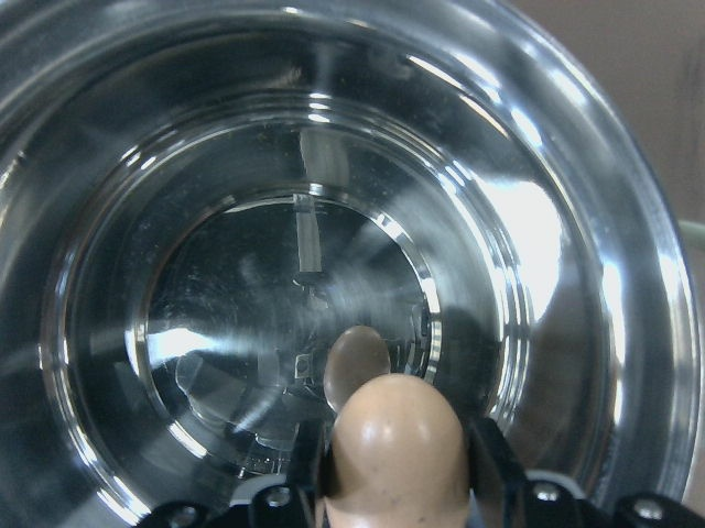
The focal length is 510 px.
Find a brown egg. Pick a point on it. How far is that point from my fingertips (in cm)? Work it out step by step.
Where the fingertips would meet: pixel (394, 448), depth ≈ 16.0 cm
Brown egg: pixel (400, 472), depth ≈ 13.2 cm
Forward = object depth - fingertip depth = 13.2 - 16.0 = -2.8 cm
Right of the fingertips ≈ -0.1 cm
Down from the fingertips ≈ -0.4 cm
Total distance = √(forward² + right² + down²) = √((-2.8)² + (-0.1)² + (-0.4)²) = 2.8 cm
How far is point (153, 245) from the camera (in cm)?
21.9
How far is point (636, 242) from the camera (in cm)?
15.2
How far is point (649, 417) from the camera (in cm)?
15.2
